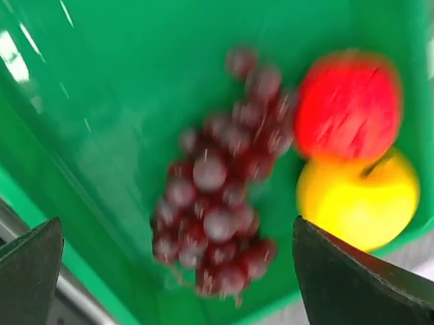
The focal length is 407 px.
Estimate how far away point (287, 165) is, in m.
0.316
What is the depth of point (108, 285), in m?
0.257
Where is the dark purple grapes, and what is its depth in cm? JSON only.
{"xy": [218, 198], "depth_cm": 24.5}
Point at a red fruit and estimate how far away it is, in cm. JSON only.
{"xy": [348, 105], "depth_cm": 23.3}
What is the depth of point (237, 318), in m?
0.307
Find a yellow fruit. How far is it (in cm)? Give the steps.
Location: (357, 198)
Endpoints: (299, 211), (418, 194)
Size in pixels = √((418 − 299)² + (211 − 194)²) = 120 px
Physical size ≈ 7.9 cm
Distance = focal length × physical size ÷ size in pixels = 407 × 7.9 ÷ 120 = 26.8 cm
